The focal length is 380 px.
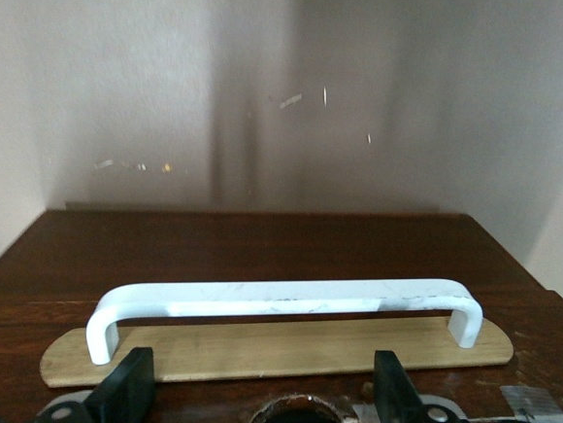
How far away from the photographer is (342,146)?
28.2cm

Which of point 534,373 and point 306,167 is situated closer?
point 534,373

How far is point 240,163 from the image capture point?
0.282 metres

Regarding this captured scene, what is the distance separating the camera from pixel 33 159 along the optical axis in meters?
0.267

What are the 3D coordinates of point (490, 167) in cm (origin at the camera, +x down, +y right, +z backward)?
(-3.6, 17.0, -30.2)

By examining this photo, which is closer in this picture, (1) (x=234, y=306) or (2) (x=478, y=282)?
(1) (x=234, y=306)

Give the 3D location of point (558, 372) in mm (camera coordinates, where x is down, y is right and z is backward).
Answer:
(76, 130, -172)

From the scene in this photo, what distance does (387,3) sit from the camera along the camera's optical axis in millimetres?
238

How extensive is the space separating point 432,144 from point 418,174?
2.6 cm

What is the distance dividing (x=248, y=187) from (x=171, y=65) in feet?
0.327

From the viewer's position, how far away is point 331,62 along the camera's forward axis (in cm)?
25.3

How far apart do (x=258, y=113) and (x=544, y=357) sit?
0.219 metres

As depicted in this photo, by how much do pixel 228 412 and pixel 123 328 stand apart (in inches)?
2.50

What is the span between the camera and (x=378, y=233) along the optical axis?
276 millimetres

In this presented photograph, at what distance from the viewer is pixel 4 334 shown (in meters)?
0.173

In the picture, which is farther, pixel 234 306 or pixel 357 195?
pixel 357 195

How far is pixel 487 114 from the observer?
28.0 cm

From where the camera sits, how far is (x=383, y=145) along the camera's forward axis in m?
0.285

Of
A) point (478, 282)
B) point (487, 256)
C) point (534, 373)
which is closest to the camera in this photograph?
point (534, 373)

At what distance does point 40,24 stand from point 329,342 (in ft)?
0.811

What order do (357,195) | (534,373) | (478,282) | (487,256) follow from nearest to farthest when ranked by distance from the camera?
(534,373), (478,282), (487,256), (357,195)

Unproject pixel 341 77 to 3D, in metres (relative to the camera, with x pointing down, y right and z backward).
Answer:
(-0.092, 0.041, -0.258)

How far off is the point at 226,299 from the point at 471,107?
235 mm
